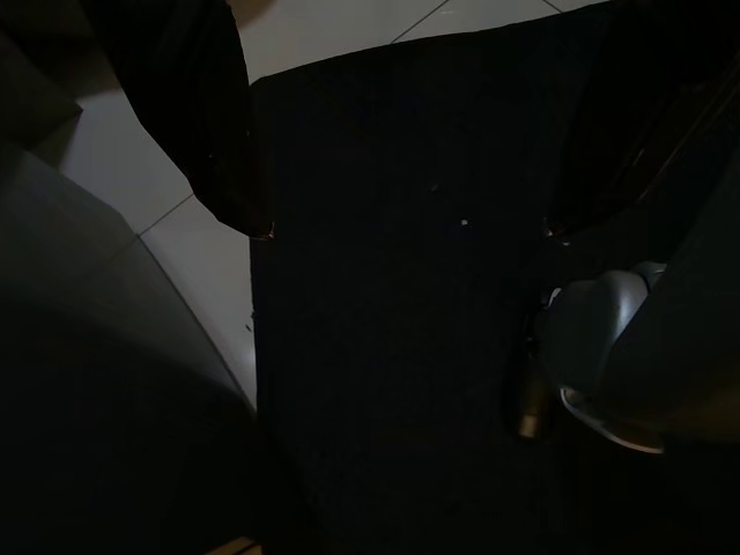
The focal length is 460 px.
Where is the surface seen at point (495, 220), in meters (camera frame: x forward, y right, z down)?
(0.649, 0.175, -0.096)

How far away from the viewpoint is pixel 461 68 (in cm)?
73.5

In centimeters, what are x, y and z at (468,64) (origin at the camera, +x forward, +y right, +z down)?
(73.6, 15.6, -36.2)

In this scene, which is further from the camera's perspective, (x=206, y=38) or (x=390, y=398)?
(x=390, y=398)

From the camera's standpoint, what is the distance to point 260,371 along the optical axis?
2.068 ft

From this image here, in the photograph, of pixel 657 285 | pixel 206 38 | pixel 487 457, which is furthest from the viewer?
pixel 487 457

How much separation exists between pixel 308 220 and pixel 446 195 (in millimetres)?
209

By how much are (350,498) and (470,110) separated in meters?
0.58

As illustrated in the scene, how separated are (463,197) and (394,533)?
0.46 meters

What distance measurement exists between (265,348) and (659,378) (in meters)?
0.52

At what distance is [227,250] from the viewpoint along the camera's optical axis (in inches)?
27.32

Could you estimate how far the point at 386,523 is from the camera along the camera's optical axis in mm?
561

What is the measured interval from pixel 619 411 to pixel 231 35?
10.21 inches

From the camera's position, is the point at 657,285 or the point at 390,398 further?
the point at 390,398

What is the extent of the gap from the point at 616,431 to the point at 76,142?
3.120 ft

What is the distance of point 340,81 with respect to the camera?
75.8 centimetres

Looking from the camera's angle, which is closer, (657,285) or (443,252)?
(657,285)

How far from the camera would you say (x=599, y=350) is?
0.27 meters

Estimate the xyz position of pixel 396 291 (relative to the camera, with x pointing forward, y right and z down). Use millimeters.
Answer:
(640, 33, 6)

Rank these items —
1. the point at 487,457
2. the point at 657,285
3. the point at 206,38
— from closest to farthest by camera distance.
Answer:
the point at 206,38, the point at 657,285, the point at 487,457

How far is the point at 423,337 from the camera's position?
0.62 m

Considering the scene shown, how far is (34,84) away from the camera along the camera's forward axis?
0.78m

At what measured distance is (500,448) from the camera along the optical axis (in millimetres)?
572
